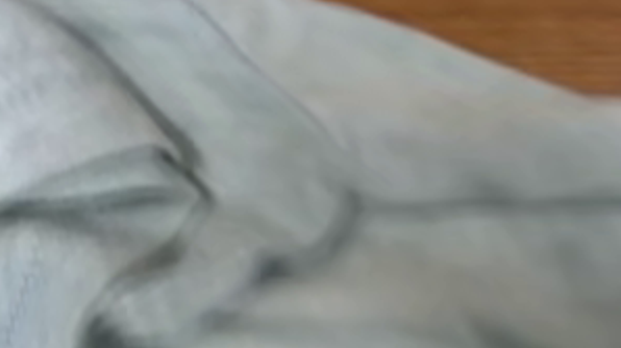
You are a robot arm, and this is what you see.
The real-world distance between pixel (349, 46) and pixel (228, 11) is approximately 27 mm.
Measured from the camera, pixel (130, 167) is 140 mm away.
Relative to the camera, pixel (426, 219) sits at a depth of 150 mm.
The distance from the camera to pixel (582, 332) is 152 mm.
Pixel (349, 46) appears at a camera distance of 158 mm.
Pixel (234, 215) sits 143 mm from the camera.
